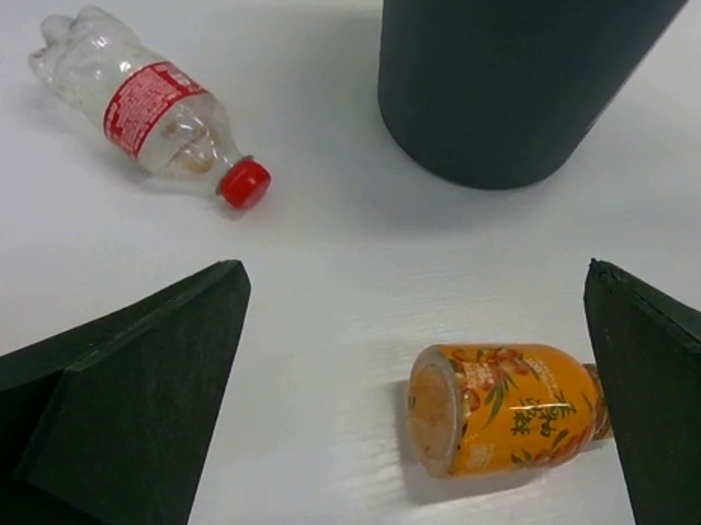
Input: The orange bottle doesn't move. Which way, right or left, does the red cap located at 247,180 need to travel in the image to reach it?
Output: Right.
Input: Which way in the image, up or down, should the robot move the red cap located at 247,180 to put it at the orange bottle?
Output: Down.
